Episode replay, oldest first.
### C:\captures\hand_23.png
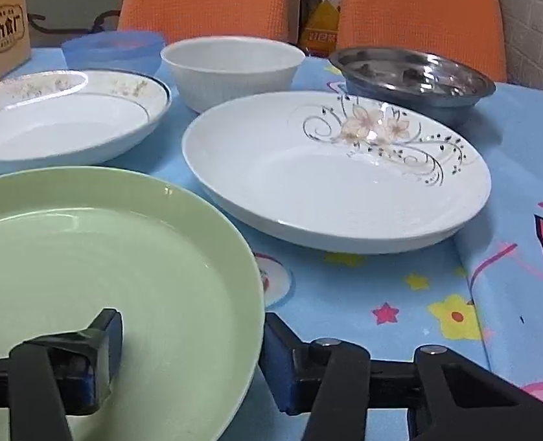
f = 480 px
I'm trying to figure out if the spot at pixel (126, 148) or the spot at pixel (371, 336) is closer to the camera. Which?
spot at pixel (371, 336)
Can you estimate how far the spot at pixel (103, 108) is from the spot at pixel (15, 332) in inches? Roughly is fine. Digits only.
10
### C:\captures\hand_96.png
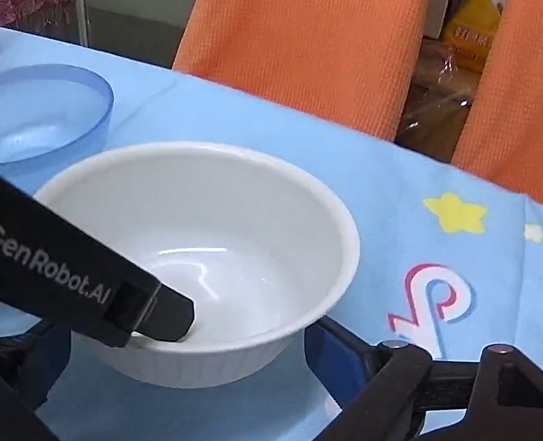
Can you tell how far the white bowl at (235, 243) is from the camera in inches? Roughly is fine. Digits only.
7
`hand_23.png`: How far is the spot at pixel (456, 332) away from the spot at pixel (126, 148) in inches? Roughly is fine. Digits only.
8
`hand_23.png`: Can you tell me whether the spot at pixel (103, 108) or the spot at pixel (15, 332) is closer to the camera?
spot at pixel (15, 332)
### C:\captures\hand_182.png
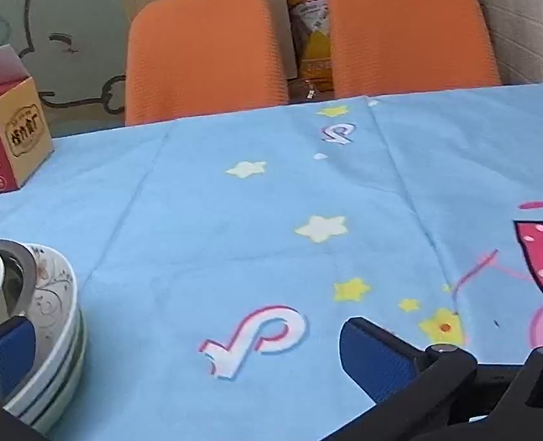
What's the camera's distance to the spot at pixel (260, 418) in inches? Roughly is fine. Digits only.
9
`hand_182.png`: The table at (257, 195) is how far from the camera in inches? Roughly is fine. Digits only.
16
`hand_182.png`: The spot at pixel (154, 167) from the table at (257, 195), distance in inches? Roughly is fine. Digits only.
6
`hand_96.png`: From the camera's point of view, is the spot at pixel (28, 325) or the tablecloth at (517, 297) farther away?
tablecloth at (517, 297)
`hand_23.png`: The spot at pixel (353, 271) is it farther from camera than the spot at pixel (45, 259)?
Yes
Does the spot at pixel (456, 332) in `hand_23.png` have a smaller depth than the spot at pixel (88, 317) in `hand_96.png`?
No
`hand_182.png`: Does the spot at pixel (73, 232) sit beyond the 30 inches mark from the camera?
No
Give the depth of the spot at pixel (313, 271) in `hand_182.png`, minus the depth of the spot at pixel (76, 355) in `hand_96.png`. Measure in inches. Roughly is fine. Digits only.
5
